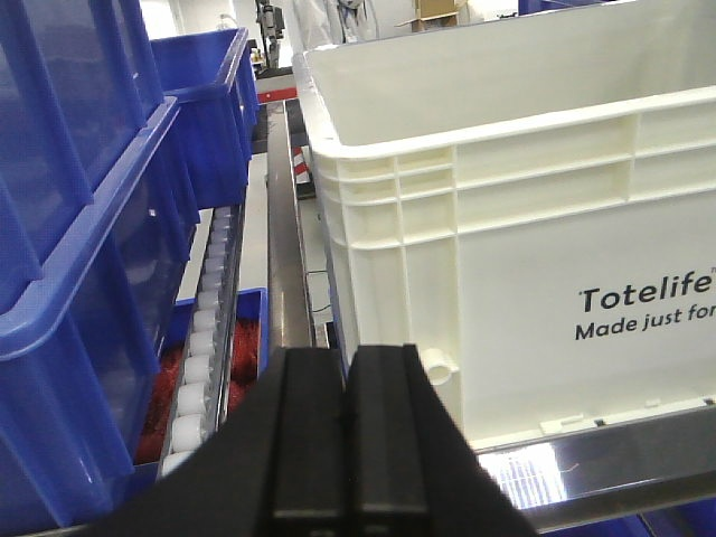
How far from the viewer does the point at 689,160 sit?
0.874 ft

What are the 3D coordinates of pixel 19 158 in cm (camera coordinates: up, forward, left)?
(4.5, 29.7, 17.3)

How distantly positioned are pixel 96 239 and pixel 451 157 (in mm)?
222

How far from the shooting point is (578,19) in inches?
19.68

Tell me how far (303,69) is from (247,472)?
38.3cm

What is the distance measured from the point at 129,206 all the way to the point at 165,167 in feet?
0.377

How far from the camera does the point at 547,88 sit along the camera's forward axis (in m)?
0.523

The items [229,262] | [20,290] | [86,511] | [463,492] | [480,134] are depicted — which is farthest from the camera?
[229,262]

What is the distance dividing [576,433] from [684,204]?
148mm

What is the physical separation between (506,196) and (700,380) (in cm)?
19.6

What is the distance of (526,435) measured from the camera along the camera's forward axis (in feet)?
1.145

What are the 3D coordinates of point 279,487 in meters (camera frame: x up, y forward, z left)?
(-0.034, 0.077, 0.009)

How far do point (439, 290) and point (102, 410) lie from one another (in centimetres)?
21.0

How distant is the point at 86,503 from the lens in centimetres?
32.3

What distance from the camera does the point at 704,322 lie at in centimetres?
32.0

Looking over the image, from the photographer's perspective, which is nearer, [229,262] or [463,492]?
[463,492]

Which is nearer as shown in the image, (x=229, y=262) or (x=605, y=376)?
(x=605, y=376)

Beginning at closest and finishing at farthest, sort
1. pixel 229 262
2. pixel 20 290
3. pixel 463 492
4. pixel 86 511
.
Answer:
pixel 463 492 → pixel 20 290 → pixel 86 511 → pixel 229 262

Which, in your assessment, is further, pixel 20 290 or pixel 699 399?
pixel 699 399

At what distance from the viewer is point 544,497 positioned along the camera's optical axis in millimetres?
315

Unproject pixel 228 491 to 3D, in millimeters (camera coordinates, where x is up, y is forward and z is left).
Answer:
(-32, 71, 15)

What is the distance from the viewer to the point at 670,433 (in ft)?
1.098

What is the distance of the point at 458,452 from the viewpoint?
0.269ft
